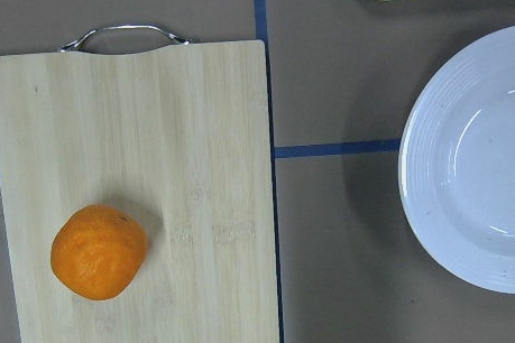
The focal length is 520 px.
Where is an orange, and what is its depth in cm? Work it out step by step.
Position in the image: (100, 253)
Edge pixels: (70, 290), (126, 214)
Apparent size = sqrt((126 - 70)^2 + (290 - 214)^2) = 94 px
Physical size: about 7.6 cm
Depth = focal length * physical size / apparent size = 520 * 7.6 / 94 = 42.0 cm
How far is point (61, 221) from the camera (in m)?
0.467
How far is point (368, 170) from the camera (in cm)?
46.5
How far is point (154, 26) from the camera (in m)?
0.444
